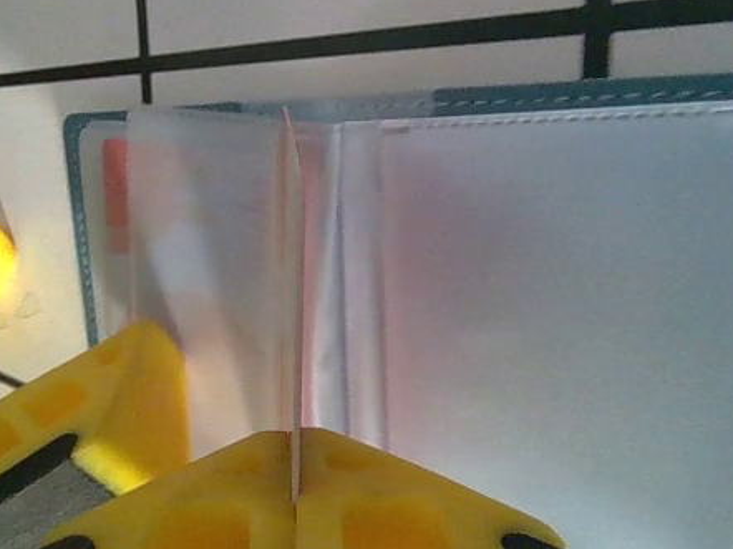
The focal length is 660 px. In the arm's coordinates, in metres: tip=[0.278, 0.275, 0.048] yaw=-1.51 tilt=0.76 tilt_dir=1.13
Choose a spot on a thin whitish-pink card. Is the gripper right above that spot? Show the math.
Thin whitish-pink card: at (291, 286)
Spot straight below the gripper: (417, 391)
Offset right in the image ≈ -0.018 m
Offset up in the image ≈ 0.020 m
Image right, in the arm's axes = (cos(yaw), sin(yaw)) = (cos(-1.51), sin(-1.51)) = (0.061, -0.998)
Image up, in the arm's axes = (-sin(yaw), cos(yaw)) = (0.998, 0.061)
Move = offset right · image right + offset up · image up = -0.018 · (0.061, -0.998) + 0.020 · (0.998, 0.061) = (0.019, 0.019) m
New position = tip + move = (0.278, 0.275) + (0.019, 0.019) = (0.297, 0.294) m
Length of the move = √(0.019² + 0.019²) = 0.027 m
Lined up (within 0.02 m)? 0.027 ≥ 0.02, so no
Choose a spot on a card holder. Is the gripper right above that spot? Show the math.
Card holder: at (611, 100)
Spot straight below the gripper: (417, 391)
Offset right in the image ≈ 0.032 m
Offset up in the image ≈ 0.050 m
Image right, in the arm's axes = (cos(yaw), sin(yaw)) = (cos(-1.51), sin(-1.51)) = (0.061, -0.998)
Image up, in the arm's axes = (-sin(yaw), cos(yaw)) = (0.998, 0.061)
Move = offset right · image right + offset up · image up = 0.032 · (0.061, -0.998) + 0.050 · (0.998, 0.061) = (0.052, -0.029) m
New position = tip + move = (0.278, 0.275) + (0.052, -0.029) = (0.330, 0.246) m
Length of the move = √(0.052² + (-0.029)²) = 0.060 m
Lined up (within 0.02 m)? 0.060 ≥ 0.02, so no
